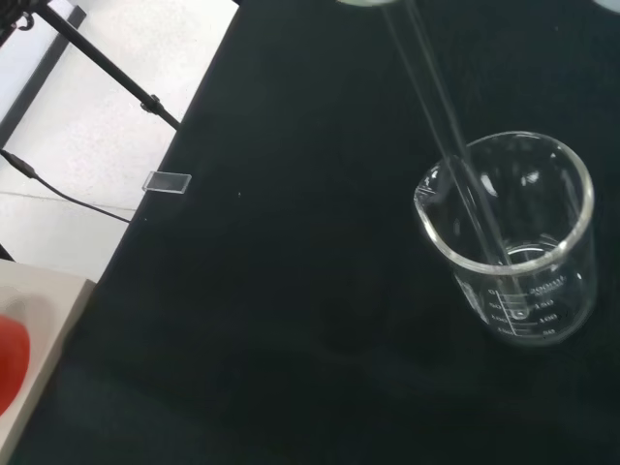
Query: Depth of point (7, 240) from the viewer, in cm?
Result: Approximately 183 centimeters
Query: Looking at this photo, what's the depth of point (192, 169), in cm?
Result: Approximately 49 centimeters
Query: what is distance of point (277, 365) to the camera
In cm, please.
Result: Approximately 37 centimeters
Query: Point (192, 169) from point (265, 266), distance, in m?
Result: Approximately 0.13 meters
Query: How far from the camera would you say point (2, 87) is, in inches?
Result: Approximately 84 inches
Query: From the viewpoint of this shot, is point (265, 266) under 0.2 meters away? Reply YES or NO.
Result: NO
